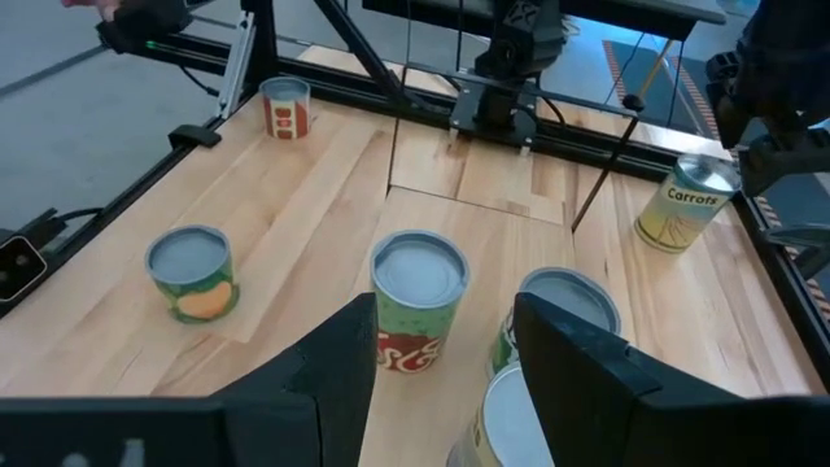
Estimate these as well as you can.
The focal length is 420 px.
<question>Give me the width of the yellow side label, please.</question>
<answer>About 6.5 centimetres.</answer>
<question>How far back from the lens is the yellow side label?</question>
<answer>46.9 centimetres.</answer>
